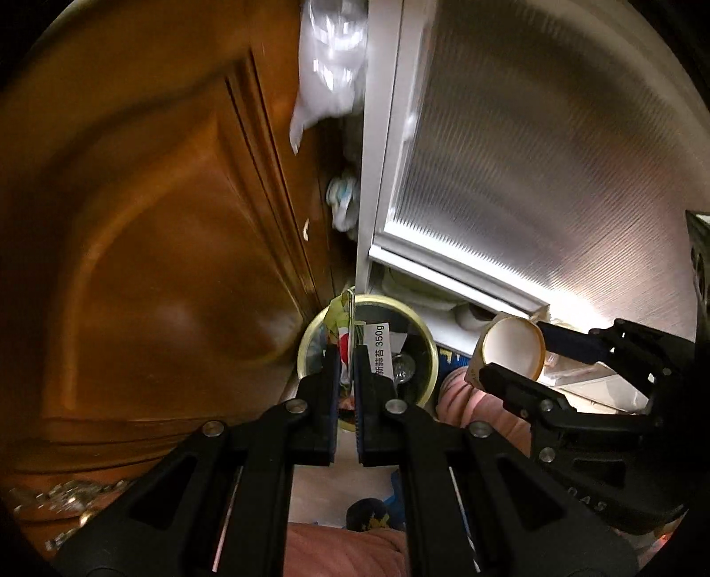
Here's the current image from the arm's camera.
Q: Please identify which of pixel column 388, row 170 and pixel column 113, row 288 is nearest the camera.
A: Pixel column 113, row 288.
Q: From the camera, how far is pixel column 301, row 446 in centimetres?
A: Approximately 6.5 cm.
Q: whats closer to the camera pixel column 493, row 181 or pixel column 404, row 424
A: Pixel column 404, row 424.
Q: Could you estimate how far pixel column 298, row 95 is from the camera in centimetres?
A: Approximately 17.3 cm.
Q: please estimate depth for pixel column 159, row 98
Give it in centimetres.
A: Approximately 7.7 cm.
